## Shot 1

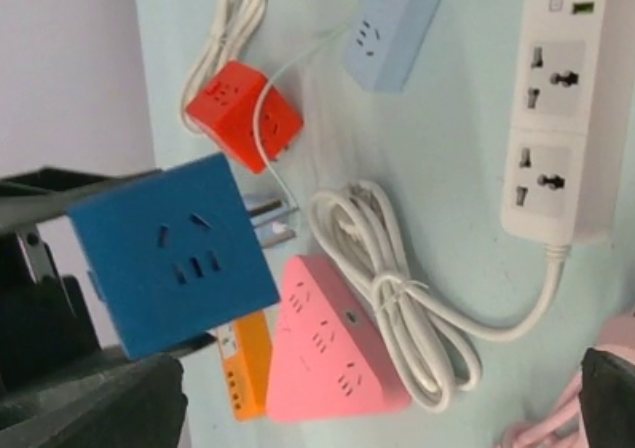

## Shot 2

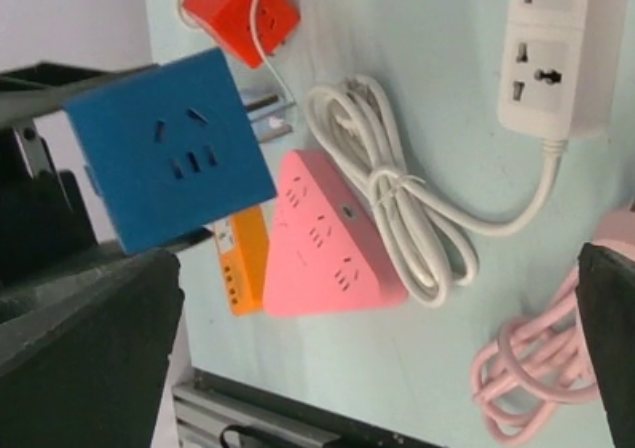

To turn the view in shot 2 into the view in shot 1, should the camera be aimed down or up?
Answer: up
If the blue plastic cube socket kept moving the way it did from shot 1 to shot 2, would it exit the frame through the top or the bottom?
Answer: the top
